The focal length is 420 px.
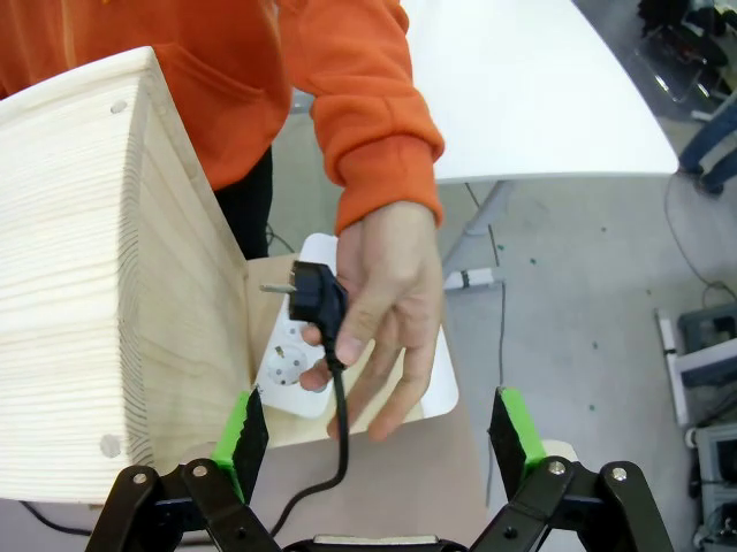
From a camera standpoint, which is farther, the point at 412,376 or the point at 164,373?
the point at 412,376

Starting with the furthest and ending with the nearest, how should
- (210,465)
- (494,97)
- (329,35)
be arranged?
(494,97) → (329,35) → (210,465)

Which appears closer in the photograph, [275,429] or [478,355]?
[275,429]

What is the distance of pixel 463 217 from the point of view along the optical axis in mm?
1591

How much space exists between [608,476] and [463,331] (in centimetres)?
139.8

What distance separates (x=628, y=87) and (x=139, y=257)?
97.3cm

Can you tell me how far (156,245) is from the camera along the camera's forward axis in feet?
0.560

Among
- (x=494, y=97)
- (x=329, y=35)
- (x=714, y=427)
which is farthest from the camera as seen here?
(x=714, y=427)

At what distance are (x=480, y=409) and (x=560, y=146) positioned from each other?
989 mm

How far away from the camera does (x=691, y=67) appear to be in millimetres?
2173

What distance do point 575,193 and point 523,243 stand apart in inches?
16.54

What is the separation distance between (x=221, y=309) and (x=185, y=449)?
0.499 ft

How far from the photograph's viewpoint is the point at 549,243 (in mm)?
1602

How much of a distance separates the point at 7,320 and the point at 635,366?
1848 millimetres

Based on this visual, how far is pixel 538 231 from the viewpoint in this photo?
1615 millimetres

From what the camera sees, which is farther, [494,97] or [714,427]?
[714,427]

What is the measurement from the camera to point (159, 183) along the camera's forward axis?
181 mm

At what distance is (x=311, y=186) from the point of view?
1585mm

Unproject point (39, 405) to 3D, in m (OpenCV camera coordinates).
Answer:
(-0.116, 0.043, 0.111)

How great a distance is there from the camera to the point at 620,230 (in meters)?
1.676

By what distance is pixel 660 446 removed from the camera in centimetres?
134.2

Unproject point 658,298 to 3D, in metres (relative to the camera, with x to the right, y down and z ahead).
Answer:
(1.308, 0.065, 1.580)

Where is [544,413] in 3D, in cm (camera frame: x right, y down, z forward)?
(62.9, 46.6, 136.8)
